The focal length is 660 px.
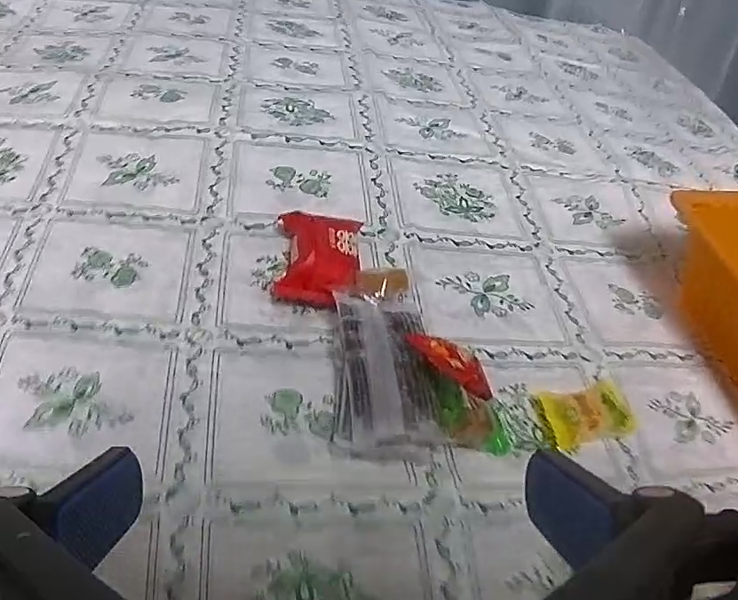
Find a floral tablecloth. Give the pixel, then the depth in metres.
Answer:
[14,230], 0.331 metres

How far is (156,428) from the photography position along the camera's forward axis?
26.3cm

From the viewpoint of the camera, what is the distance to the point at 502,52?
643 mm

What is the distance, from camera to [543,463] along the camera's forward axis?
0.132 metres

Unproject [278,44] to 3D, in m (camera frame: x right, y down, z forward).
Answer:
(-0.080, -0.231, 0.565)

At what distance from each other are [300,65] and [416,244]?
238 millimetres

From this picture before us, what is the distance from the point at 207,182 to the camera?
393 millimetres

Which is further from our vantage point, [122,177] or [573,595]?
[122,177]

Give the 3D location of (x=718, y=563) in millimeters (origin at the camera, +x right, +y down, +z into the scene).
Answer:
(52, 38, 82)

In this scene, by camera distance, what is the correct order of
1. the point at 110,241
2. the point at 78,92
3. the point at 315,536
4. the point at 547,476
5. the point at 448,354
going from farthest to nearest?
the point at 78,92 > the point at 110,241 > the point at 448,354 > the point at 315,536 > the point at 547,476

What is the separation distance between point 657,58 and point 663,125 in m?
0.244

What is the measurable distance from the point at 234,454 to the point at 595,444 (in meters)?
0.168

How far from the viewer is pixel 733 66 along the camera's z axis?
95.1 centimetres

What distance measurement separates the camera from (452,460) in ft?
0.919

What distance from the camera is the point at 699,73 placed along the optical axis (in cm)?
96.6

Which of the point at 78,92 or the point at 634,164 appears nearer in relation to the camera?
the point at 78,92

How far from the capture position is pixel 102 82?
451mm

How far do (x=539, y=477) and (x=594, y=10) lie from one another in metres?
0.858
